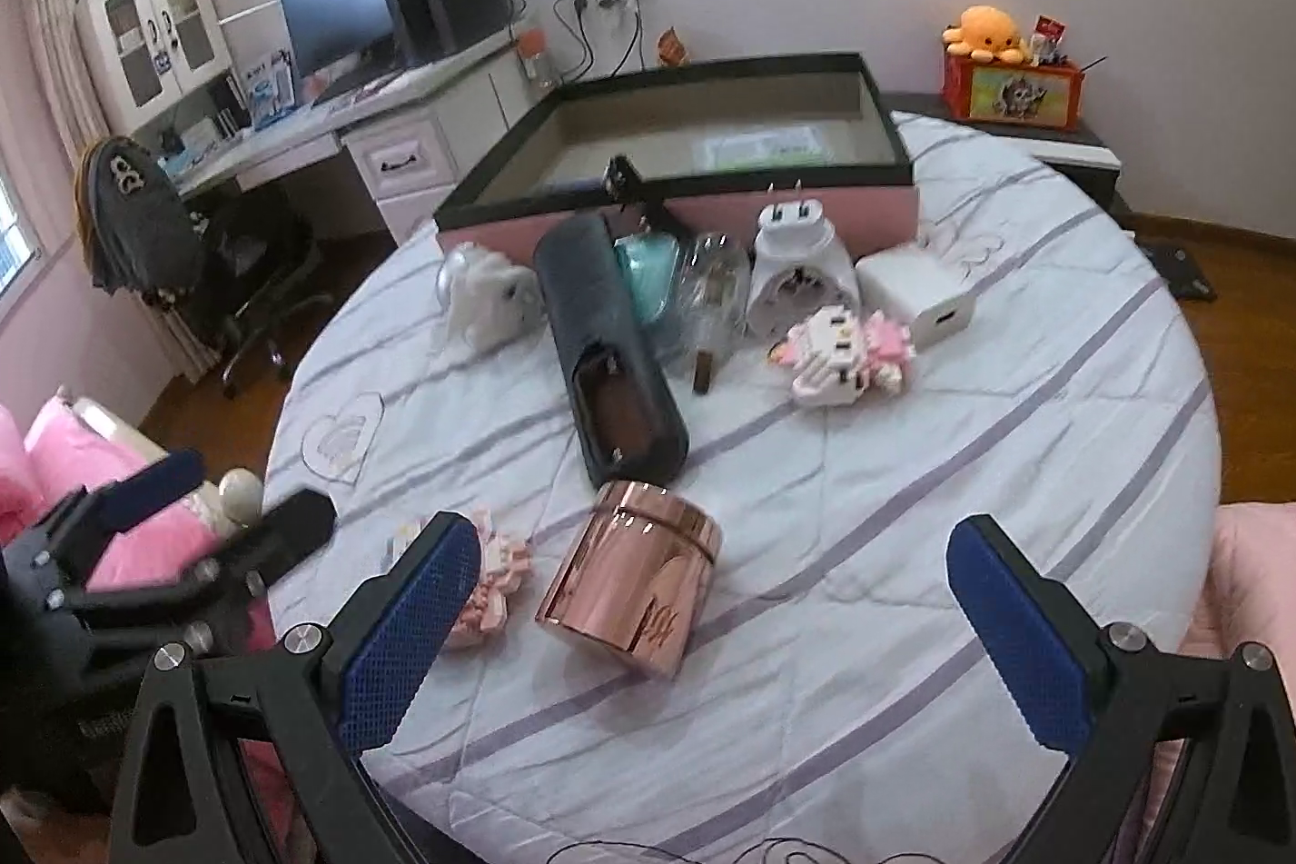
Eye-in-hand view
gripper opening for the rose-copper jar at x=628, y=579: 4.4 cm
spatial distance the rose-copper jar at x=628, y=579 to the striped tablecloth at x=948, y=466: 12.6 cm
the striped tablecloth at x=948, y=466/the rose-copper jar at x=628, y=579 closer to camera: the rose-copper jar
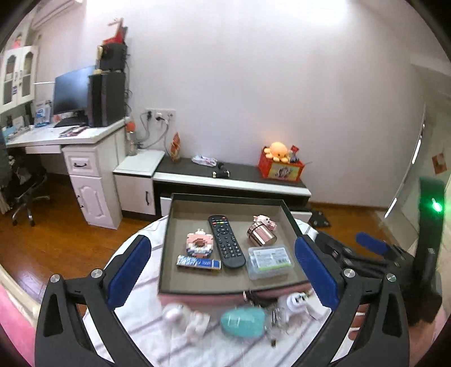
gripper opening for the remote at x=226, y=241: 4.3 cm
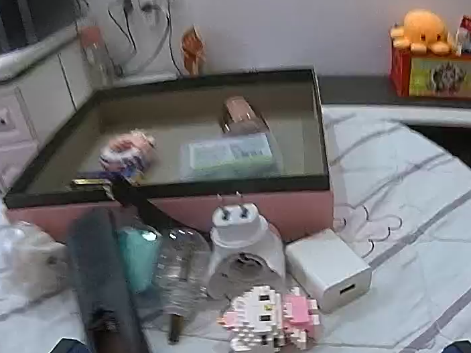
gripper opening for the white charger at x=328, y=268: 5.6 cm
